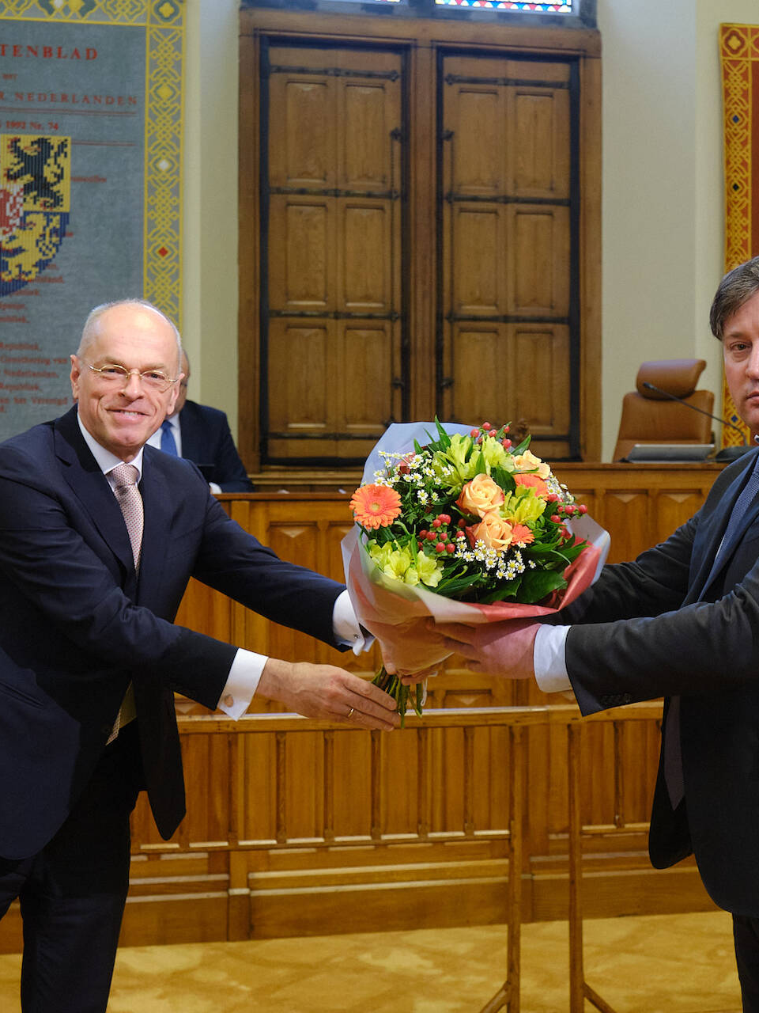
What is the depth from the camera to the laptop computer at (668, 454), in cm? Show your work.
Edge pixels: (627, 453), (712, 453)
True size parallel to the image plane ≈ 35.6 cm
Size in the image = 712 − 627 = 85 px
Focal length ≈ 1210 px
Distance = focal length × true size ÷ size in the image = 1210 × 35.6 ÷ 85 = 506.8 cm
